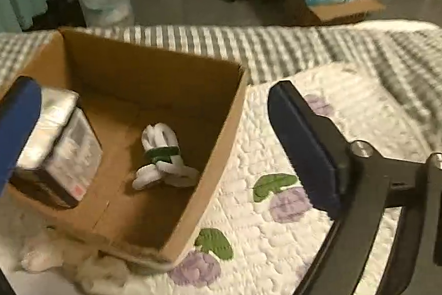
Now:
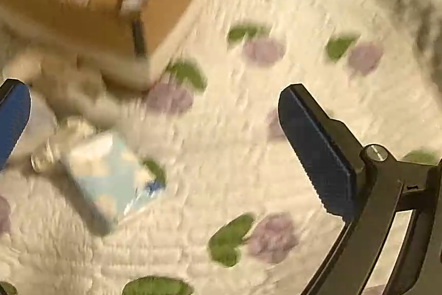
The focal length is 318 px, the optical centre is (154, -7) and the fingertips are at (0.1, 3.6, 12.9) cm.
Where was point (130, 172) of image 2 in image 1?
out of view
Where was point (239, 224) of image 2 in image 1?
out of view
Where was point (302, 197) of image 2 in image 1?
out of view
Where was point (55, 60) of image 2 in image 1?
[76, 252]
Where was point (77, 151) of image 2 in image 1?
out of view
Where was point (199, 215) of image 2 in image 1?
out of view
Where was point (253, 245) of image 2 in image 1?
out of view
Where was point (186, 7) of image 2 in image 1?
[210, 199]
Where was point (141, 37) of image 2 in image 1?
[166, 258]
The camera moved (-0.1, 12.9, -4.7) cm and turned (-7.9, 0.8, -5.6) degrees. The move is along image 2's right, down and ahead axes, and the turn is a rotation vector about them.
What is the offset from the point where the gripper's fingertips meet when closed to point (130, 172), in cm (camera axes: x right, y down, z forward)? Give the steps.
Same point in image 1: out of view, so can't triangulate
Depth ≈ 20.4 cm
Right of the camera ≈ -1.7 cm
Down from the camera ≈ 13.0 cm
From the fingertips = (right, down, depth) - fingertips = (-1.7, 13.0, 20.4) - (0.1, 3.6, 12.9) = (-1.8, 9.4, 7.5) cm
Would closing now pinch that exact spot? no
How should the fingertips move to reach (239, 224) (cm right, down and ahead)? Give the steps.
Same point in image 1: out of view, so can't triangulate
Depth ≈ 19.3 cm
Right of the camera ≈ 6.6 cm
Down from the camera ≈ 18.0 cm
From the fingertips = (right, down, depth) - fingertips = (6.6, 18.0, 19.3) - (0.1, 3.6, 12.9) = (6.5, 14.4, 6.4) cm
Would closing now pinch that exact spot? no
